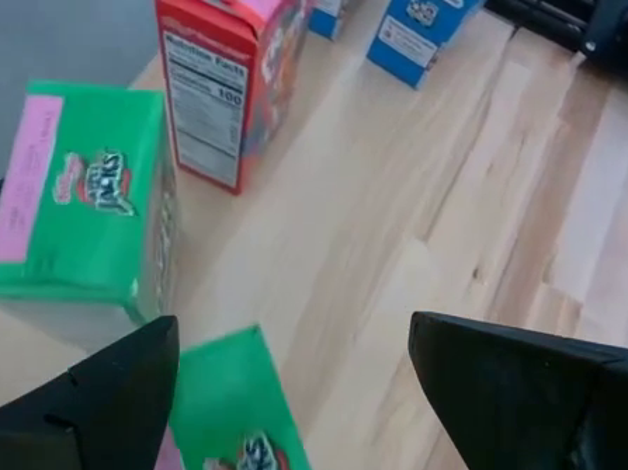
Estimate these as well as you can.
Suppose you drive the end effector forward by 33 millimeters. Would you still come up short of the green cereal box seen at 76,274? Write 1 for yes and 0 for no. 0
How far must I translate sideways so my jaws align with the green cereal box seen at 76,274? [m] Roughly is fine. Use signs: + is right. -0.06
